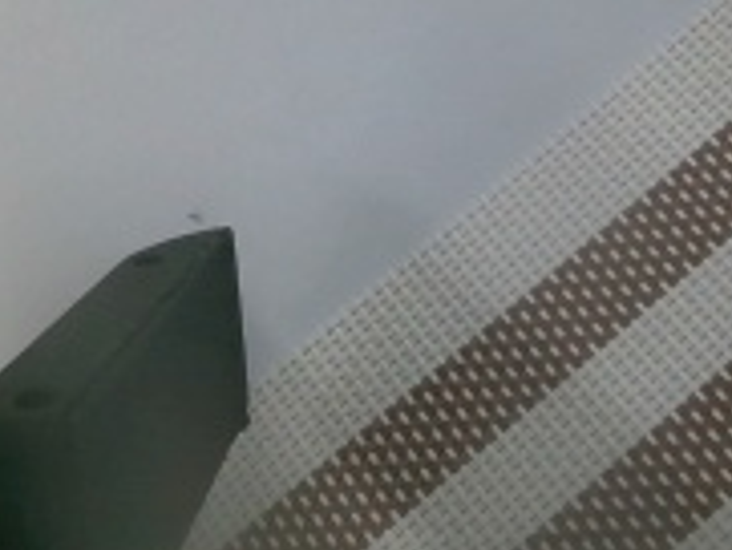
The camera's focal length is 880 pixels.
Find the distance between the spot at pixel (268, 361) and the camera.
The camera is 0.120 meters from the spot at pixel (268, 361).
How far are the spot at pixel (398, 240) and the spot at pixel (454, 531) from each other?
Best guess: 0.038 meters.
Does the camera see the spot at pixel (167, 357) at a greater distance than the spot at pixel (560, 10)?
No.
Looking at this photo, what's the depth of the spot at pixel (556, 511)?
Approximately 0.105 meters.
